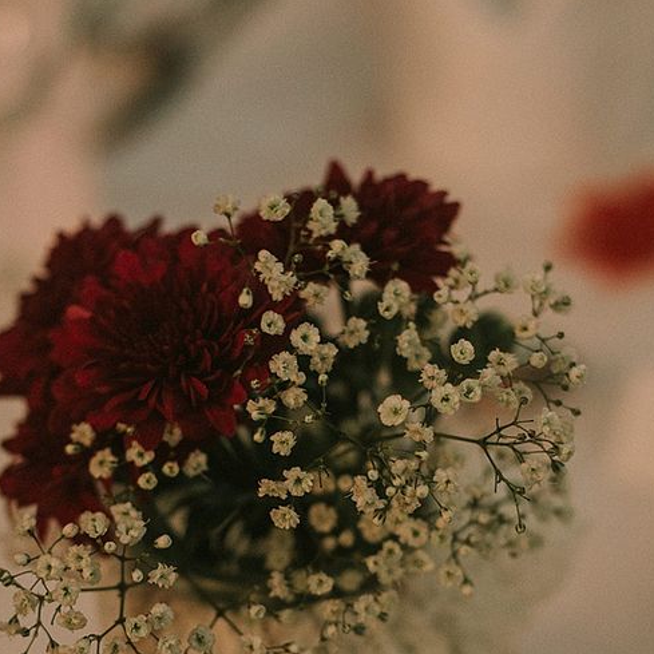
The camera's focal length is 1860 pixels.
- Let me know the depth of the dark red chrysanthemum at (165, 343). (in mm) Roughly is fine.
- Approx. 464 mm.
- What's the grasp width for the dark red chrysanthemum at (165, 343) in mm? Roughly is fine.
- Approx. 64 mm.
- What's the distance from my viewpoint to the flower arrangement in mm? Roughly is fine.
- Approx. 503 mm.
